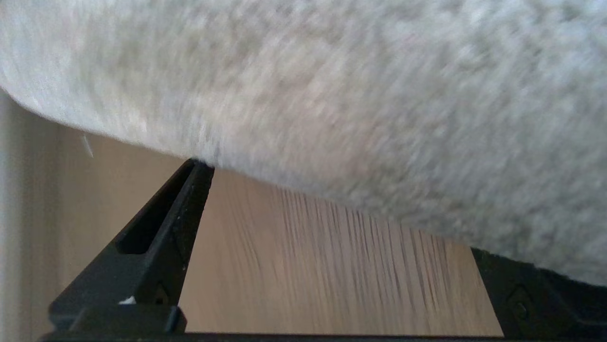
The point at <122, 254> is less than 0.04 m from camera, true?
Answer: no
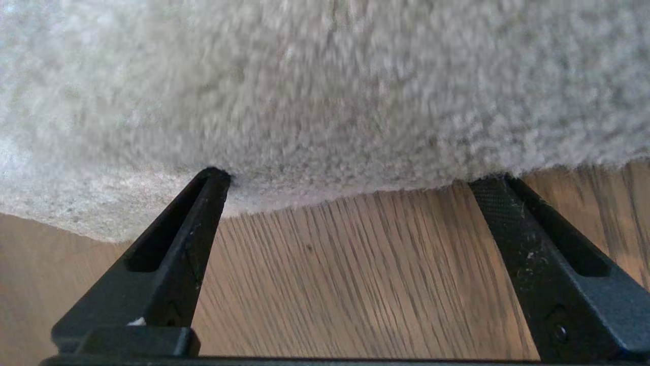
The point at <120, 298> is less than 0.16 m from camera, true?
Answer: yes
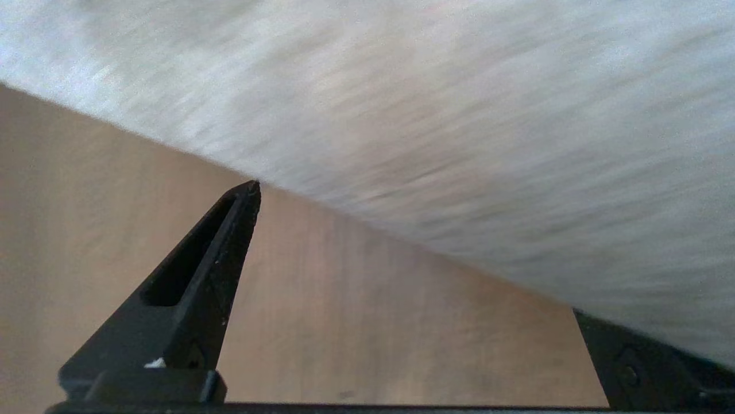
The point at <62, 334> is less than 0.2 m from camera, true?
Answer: no
